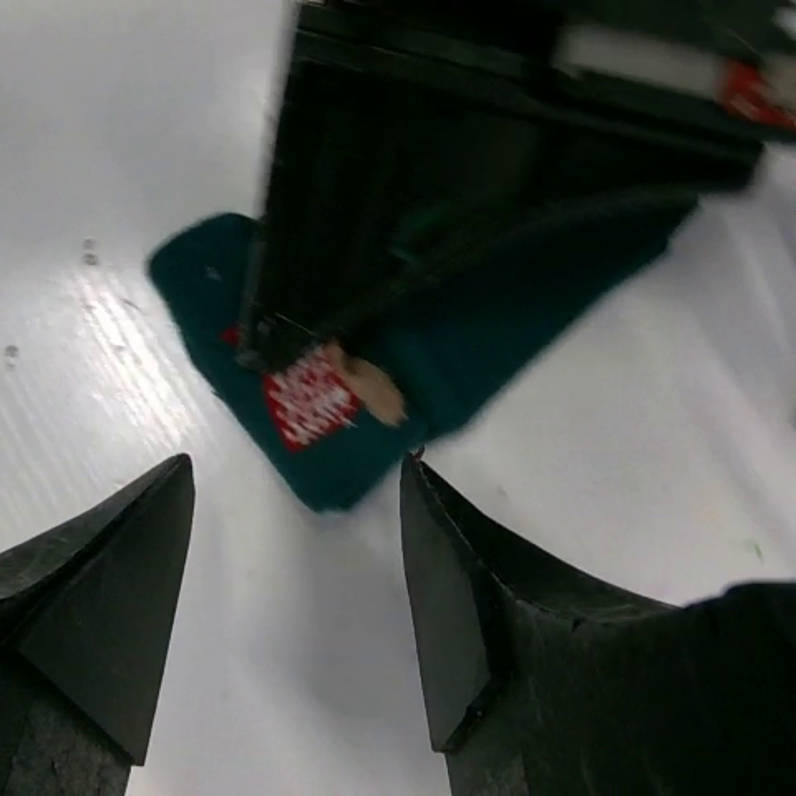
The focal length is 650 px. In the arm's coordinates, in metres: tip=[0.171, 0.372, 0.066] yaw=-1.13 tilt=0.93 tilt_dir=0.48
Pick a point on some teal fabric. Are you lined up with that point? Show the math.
Teal fabric: at (453, 347)
Where the gripper would land if it went straight down: (311, 464)
Error right in the image ≈ 0.043 m
Error up in the image ≈ 0.036 m
Image right, in the arm's axes = (cos(yaw), sin(yaw)) = (cos(-1.13), sin(-1.13)) = (0.427, -0.904)
Image up, in the arm's axes = (-sin(yaw), cos(yaw)) = (0.904, 0.427)
Move = error right * image right + error up * image up = 0.043 * (0.427, -0.904) + 0.036 * (0.904, 0.427) = (0.051, -0.024) m
Target = tip + move = (0.171, 0.372) + (0.051, -0.024) = (0.222, 0.348) m
Distance to move = sqrt(0.051^2 + (-0.024)^2) = 0.056 m
Lined up (within 0.02 m)? 0.056 >= 0.02, so no
